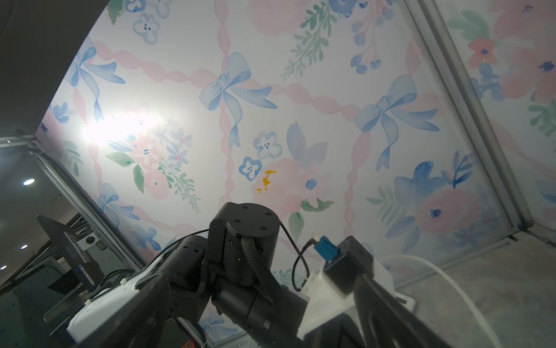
Of the spot at pixel (466, 300) and the spot at pixel (141, 83), the one nearer the lens is the spot at pixel (466, 300).
Straight-line distance, the spot at pixel (466, 300) to the spot at pixel (141, 83): 870 millimetres.
The distance separating the spot at pixel (481, 247) and the spot at pixel (155, 291) is roughly 700 millimetres.
The camera sees the spot at pixel (246, 174) at a depth of 534 millimetres.
The camera is separated from the spot at pixel (442, 323) by 396 millimetres.
From the viewpoint of this photo, the spot at pixel (69, 109) is 562 millimetres away.
The camera depth at the spot at pixel (481, 247) is 468 millimetres.
